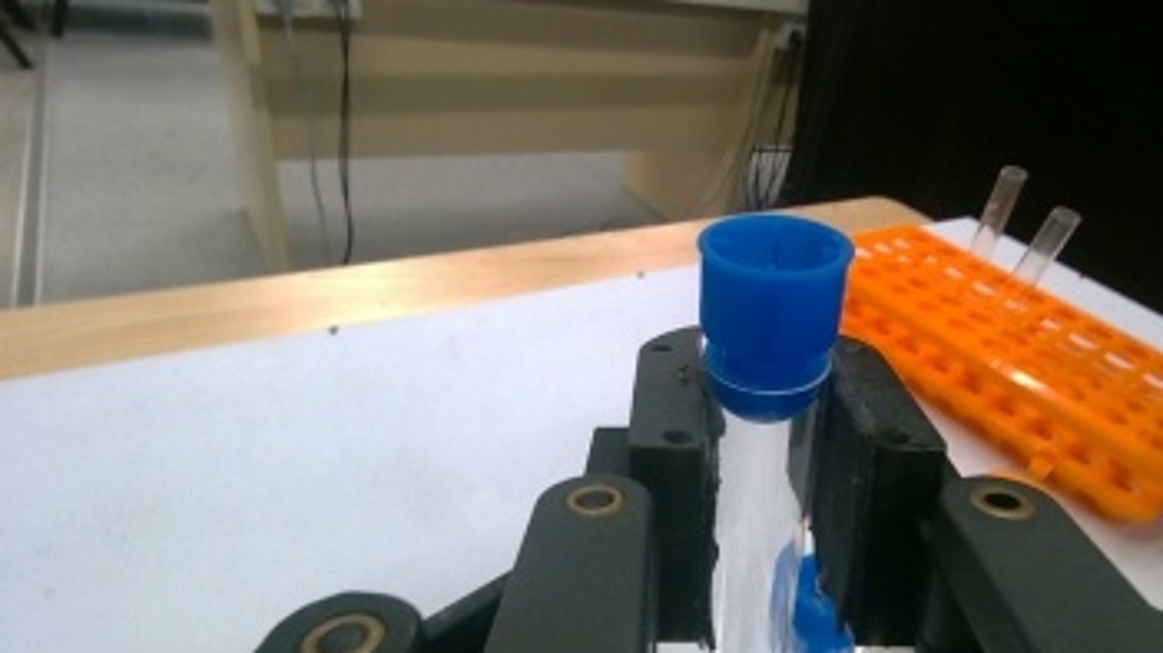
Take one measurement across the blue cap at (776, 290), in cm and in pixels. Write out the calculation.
Actual span: about 2.7 cm
Edge pixels: (776, 217), (776, 419)
Span in pixels = 419 - 217 = 202 px
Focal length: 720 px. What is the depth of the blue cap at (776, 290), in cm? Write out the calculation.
Depth = focal length * actual span / span in pixels = 720 * 2.7 / 202 = 9.6 cm
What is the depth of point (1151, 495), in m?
0.351
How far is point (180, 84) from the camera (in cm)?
263.5
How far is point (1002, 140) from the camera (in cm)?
132.3
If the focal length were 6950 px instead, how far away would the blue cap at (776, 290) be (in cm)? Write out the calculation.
Depth = focal length * actual span / span in pixels = 6950 * 2.7 / 202 = 92.9 cm
